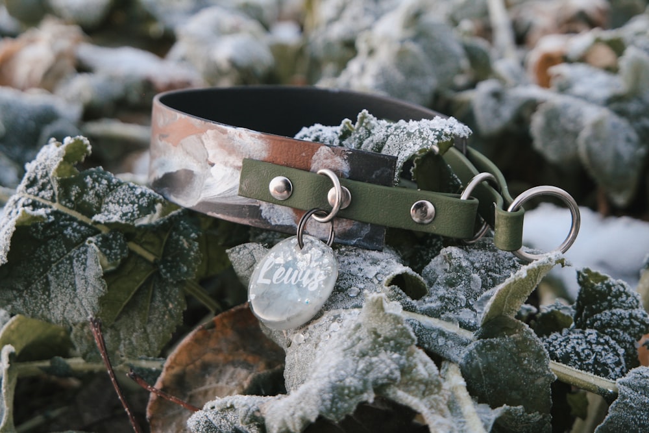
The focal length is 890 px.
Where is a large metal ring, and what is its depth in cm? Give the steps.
Position in the image: (566, 200)
Opposite edges: (544, 185), (555, 250)
Apparent size = √((555 − 544)² + (250 − 185)²) = 66 px
Real size ≈ 2.2 cm
Depth = focal length × real size / apparent size = 890 × 2.2 / 66 = 29.7 cm
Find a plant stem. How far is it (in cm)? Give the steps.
Position in the image: (554, 366)
Opposite edges: (404, 311), (616, 393)
Apparent size = √((616 − 404)² + (393 − 311)²) = 227 px
Real size ≈ 7.6 cm
Depth = focal length × real size / apparent size = 890 × 7.6 / 227 = 29.8 cm
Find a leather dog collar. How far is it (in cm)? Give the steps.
Position in the image: (263, 148)
Opposite edges: (152, 132), (522, 213)
Apparent size = √((522 − 152)² + (213 − 132)²) = 379 px
Real size ≈ 13.7 cm
Depth = focal length × real size / apparent size = 890 × 13.7 / 379 = 32.2 cm
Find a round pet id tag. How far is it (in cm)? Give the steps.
Position in the image: (292, 282)
Opposite edges: (260, 319), (325, 244)
Apparent size = √((325 − 260)² + (319 − 244)²) = 99 px
Real size ≈ 3.3 cm
Depth = focal length × real size / apparent size = 890 × 3.3 / 99 = 29.7 cm
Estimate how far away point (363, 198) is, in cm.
30.1
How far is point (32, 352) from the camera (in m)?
0.367
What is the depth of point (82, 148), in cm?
33.8
